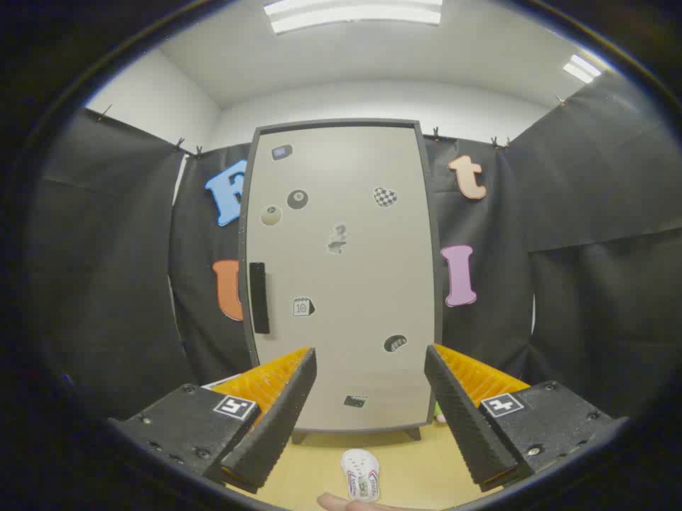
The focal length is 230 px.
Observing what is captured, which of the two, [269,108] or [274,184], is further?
[269,108]

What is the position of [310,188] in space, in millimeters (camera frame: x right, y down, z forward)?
(-58, -144, 418)

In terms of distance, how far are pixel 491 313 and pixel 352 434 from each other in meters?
0.862

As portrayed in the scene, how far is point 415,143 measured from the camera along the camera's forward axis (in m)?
0.411

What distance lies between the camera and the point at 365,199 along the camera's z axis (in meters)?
0.409

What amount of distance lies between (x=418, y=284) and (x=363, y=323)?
0.412 feet

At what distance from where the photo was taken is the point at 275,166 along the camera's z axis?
1.406 ft

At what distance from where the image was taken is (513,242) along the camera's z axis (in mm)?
882

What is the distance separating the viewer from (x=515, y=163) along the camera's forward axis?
2.828ft

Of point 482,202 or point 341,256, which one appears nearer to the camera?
point 341,256

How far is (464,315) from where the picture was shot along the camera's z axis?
94.6cm

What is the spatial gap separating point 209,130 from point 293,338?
7.240 ft

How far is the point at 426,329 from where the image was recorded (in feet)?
1.271

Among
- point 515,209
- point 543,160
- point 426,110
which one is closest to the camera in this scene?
point 543,160

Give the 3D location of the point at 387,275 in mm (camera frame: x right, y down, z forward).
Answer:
(81, 39, 398)

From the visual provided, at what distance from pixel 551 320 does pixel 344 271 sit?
39.44 inches

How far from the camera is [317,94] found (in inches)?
57.27

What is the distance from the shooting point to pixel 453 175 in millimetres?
956

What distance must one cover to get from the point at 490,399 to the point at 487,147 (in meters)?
1.348

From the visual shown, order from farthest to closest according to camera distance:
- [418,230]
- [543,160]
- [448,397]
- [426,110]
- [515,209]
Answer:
1. [426,110]
2. [515,209]
3. [543,160]
4. [418,230]
5. [448,397]

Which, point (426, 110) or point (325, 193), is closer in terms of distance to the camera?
point (325, 193)

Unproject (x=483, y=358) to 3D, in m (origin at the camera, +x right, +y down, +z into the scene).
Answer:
(0.703, 0.596, 0.899)

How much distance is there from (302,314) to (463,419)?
1.197 feet
